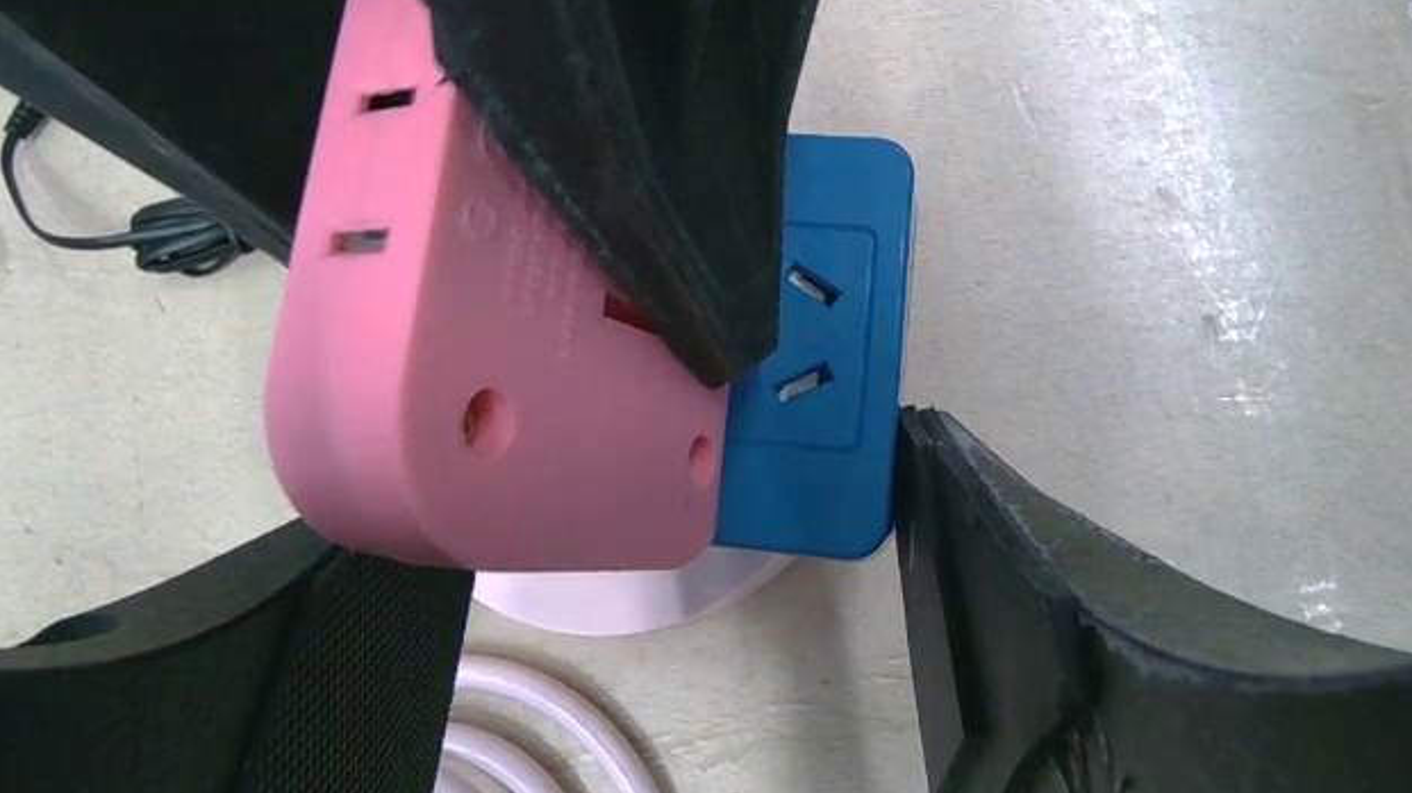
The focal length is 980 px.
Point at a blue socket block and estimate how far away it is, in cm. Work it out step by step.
Pixel: (812, 407)
Endpoints: (801, 552), (844, 139)
Span in pixels = √((844 − 801)² + (552 − 139)²) = 415 px
Physical span ≈ 5.7 cm
Distance = focal length × physical span / span in pixels = 980 × 5.7 / 415 = 13.5 cm
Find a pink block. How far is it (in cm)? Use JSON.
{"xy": [492, 423], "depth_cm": 8.4}
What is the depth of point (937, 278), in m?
0.221
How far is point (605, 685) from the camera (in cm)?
21.2
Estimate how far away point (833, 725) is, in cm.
20.2
